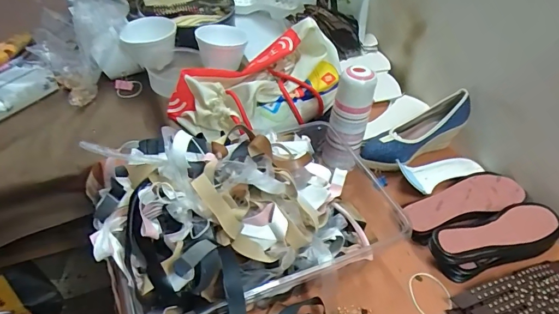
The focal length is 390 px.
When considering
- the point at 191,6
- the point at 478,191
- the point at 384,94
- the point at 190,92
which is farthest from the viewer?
the point at 191,6

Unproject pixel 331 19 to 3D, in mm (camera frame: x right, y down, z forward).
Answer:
(123, -325, 930)

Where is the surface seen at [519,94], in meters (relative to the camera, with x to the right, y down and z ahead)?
(0.400, -0.104, 0.656)

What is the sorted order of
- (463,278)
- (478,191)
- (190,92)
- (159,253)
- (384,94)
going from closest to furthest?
(159,253), (463,278), (478,191), (190,92), (384,94)

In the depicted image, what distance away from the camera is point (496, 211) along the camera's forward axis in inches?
25.94

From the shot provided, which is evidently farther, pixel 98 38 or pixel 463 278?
pixel 98 38

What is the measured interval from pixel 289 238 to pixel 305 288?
0.429 ft

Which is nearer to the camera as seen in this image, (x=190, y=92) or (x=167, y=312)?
(x=167, y=312)

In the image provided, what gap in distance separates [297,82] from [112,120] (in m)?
0.453

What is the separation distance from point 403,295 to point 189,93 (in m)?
0.518

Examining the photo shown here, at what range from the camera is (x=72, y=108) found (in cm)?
92.7

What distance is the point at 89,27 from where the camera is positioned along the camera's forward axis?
2.878 feet

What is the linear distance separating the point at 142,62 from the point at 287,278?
673 millimetres

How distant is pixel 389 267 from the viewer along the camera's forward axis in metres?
0.606

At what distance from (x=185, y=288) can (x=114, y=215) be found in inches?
5.31

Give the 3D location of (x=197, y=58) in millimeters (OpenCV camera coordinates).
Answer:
(-192, -230, 918)

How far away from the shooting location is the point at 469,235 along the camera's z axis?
605 mm

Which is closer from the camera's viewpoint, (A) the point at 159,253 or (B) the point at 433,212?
(A) the point at 159,253

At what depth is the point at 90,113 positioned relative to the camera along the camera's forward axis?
0.936 metres

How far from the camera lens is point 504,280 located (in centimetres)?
57.2

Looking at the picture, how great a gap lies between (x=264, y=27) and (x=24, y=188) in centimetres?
70.3

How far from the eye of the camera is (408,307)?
567mm

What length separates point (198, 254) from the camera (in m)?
0.419
